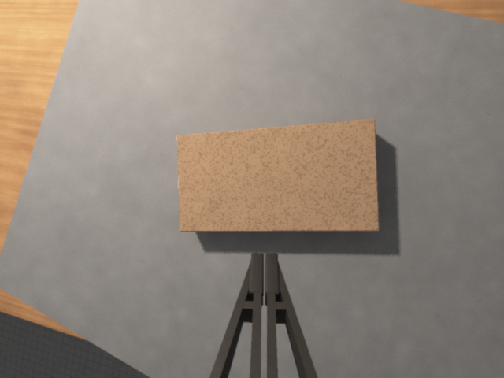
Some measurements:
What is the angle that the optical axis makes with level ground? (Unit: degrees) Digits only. 78
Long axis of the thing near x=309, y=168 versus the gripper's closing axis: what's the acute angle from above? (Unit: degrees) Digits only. 2
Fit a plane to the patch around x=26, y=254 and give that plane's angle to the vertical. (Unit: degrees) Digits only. 90
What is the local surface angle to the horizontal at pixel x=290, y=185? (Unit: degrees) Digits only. 0
